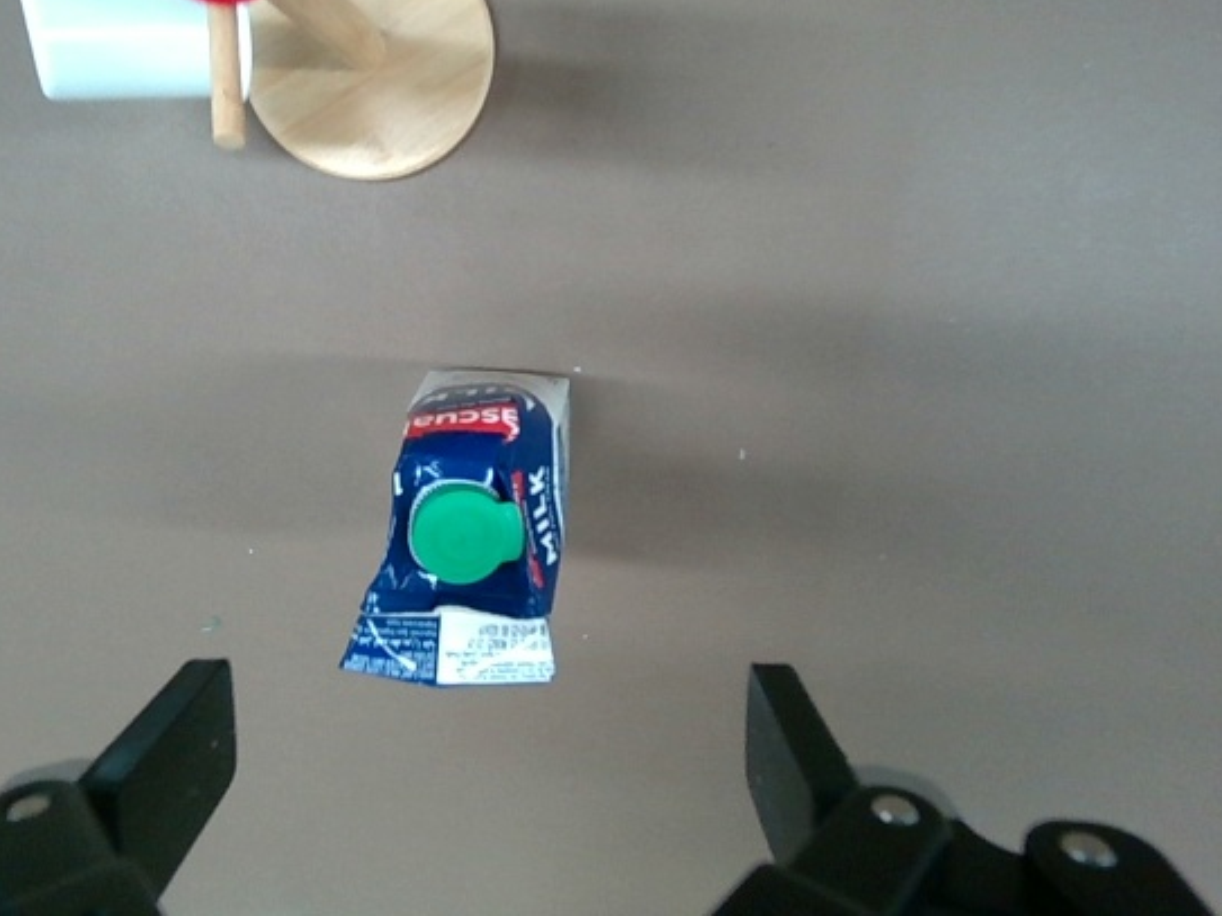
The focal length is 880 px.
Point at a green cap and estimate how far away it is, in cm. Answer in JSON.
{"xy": [464, 532], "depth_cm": 27.6}
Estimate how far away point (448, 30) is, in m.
0.424
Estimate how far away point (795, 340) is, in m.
0.460
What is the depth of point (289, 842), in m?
0.521
